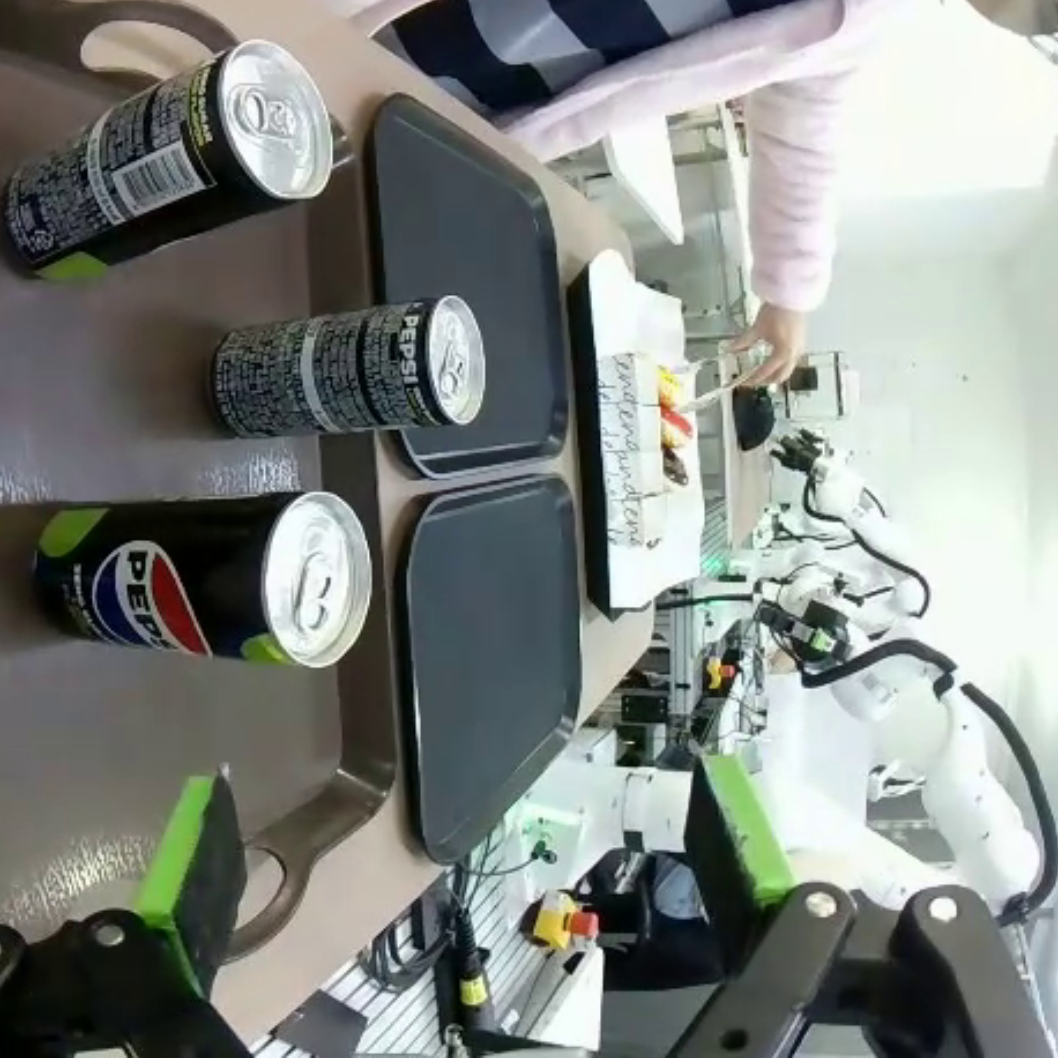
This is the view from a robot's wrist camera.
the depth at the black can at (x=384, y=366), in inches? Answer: It's roughly 12.2 inches from the lens.
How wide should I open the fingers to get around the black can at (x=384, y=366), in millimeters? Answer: 47 millimeters or so.
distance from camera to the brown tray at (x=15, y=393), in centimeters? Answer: Approximately 27.2 centimeters.
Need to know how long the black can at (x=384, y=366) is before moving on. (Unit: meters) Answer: Around 0.118 meters long.
